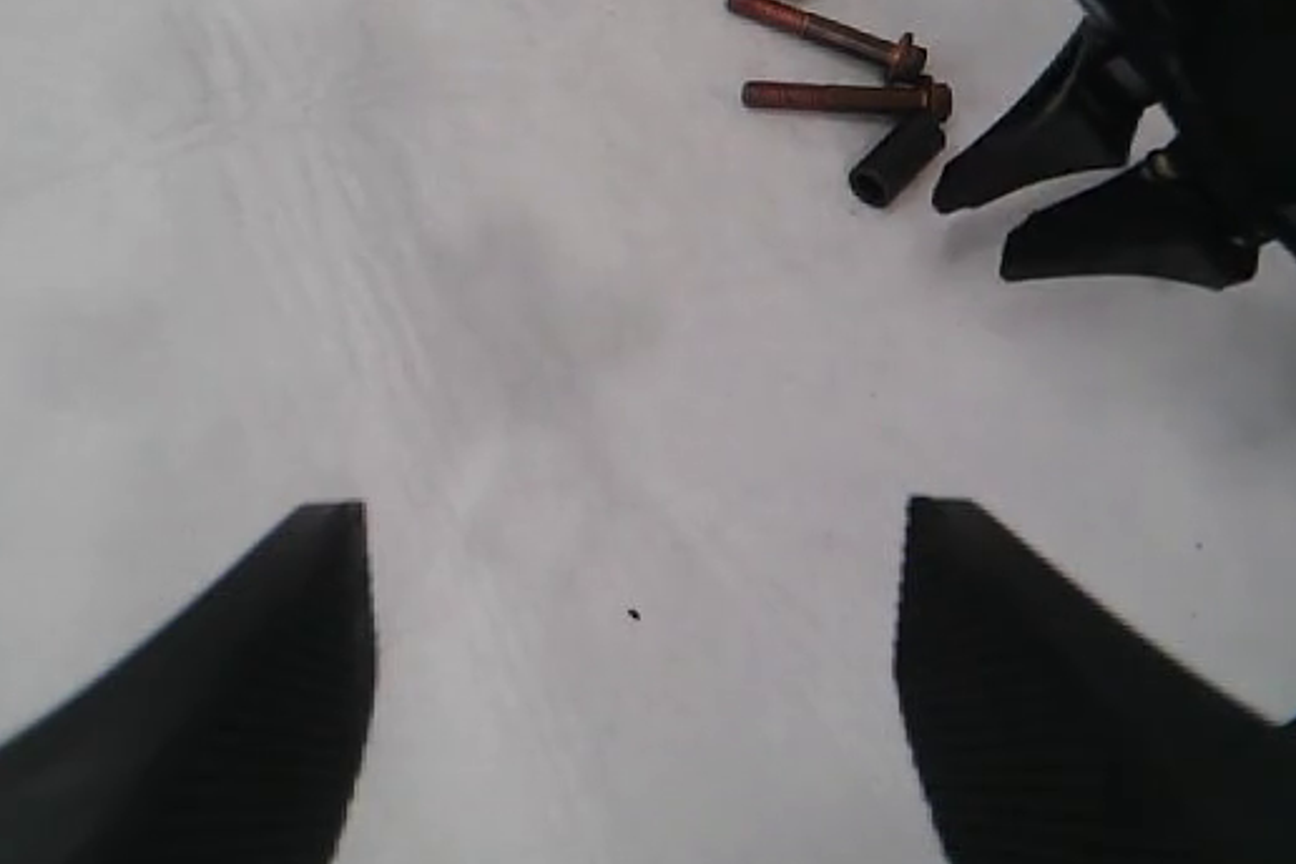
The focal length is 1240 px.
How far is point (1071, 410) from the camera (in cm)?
41.8
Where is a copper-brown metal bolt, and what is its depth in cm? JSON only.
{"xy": [902, 59], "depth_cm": 43.3}
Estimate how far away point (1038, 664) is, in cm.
8.7
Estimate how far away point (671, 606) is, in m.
0.367
